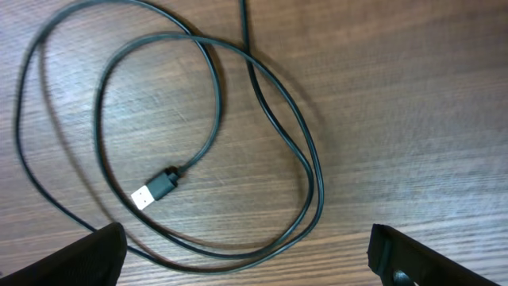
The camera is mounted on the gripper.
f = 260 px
How far does the camera sit from the connector at x=163, y=183?
1. 166 millimeters
2. 22 millimeters
3. 84 millimeters
4. 43 millimeters
Answer:
1
In the real world, how wide is the connector at x=163, y=183?
Answer:
13 millimeters.
